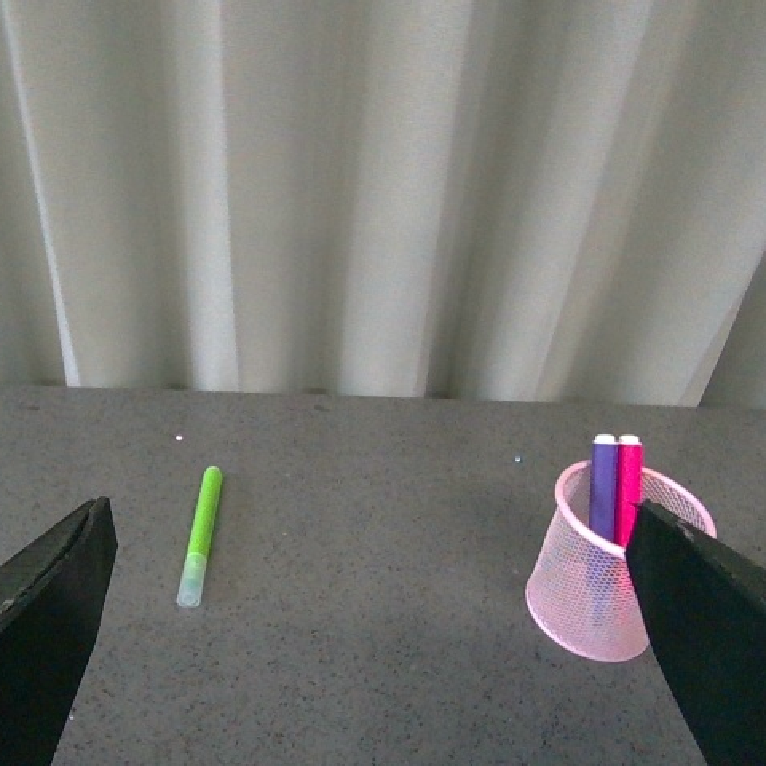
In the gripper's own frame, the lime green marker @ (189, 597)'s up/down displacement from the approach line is 10.2 in down.
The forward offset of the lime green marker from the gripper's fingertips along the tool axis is 8.7 in.
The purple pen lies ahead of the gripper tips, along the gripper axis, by 9.4 in.
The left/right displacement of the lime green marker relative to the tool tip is 3.4 in to the left.
